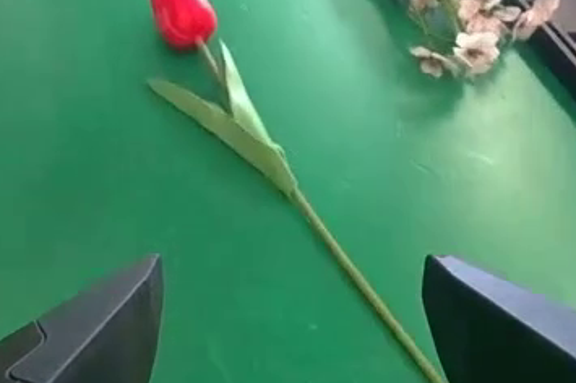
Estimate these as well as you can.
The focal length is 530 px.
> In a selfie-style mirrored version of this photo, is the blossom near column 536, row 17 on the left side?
yes
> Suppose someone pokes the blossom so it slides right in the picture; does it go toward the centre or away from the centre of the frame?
away from the centre
